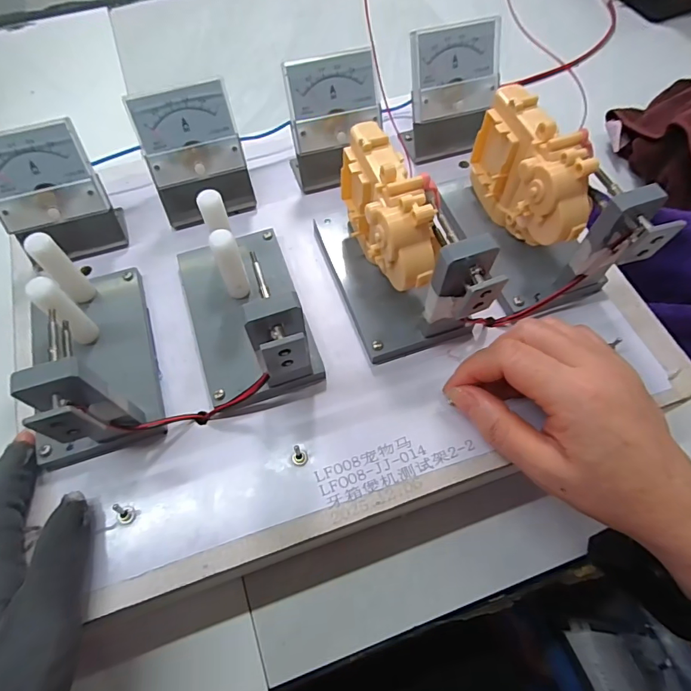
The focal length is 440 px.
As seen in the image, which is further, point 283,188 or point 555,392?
point 283,188

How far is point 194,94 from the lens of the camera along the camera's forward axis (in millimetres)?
287

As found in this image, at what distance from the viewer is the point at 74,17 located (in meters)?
0.589

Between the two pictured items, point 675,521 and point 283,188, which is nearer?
point 675,521

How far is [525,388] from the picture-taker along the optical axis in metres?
0.224

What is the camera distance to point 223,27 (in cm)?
56.9

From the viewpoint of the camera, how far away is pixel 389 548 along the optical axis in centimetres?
29.2

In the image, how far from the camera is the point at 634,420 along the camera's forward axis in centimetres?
21.1

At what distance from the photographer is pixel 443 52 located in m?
0.322

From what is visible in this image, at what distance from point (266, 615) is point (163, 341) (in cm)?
18.5

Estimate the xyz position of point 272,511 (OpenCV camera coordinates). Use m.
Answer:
(-0.040, 0.090, 0.234)

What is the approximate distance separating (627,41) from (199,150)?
57.8 cm

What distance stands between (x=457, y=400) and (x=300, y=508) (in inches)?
4.14

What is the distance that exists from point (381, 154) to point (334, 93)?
0.305ft

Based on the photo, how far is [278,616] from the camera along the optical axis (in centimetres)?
27.2

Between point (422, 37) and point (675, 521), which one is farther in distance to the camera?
point (422, 37)

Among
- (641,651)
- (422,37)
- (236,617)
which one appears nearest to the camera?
(236,617)

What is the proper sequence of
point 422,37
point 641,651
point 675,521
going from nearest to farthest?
point 675,521 → point 422,37 → point 641,651

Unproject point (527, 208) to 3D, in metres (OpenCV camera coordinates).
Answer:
(0.109, -0.081, 0.271)

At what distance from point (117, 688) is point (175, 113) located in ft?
1.166

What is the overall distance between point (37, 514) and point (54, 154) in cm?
21.4

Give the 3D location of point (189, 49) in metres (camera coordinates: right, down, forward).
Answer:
(-0.188, -0.356, 0.545)

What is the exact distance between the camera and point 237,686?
0.252 m
